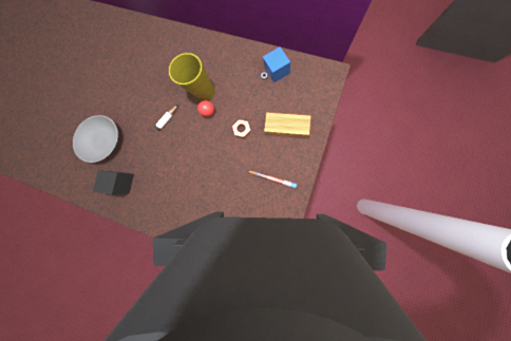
The nut located at (240, 125): left or right of the hand? Left.
The block located at (277, 64): left or right of the hand? Right.
The ball: left or right of the hand? Left.
The block located at (287, 125): left or right of the hand? Right.
The cup: left or right of the hand? Left.
The spot at pixel (184, 141): left or right of the hand? Left.
TCP to the spot at pixel (329, 118), side/vertical/depth components? Round it. Right by 0.15 meters, up by 0.11 meters and forward by 0.33 meters.
Is the TCP nearer the pencil located at (273, 178) or the spot at pixel (209, 209)? The pencil located at (273, 178).
